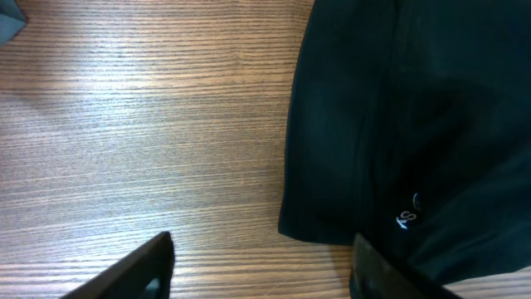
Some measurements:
how much left or right till im lined up with the black garment located at x=410, y=124
111 millimetres right
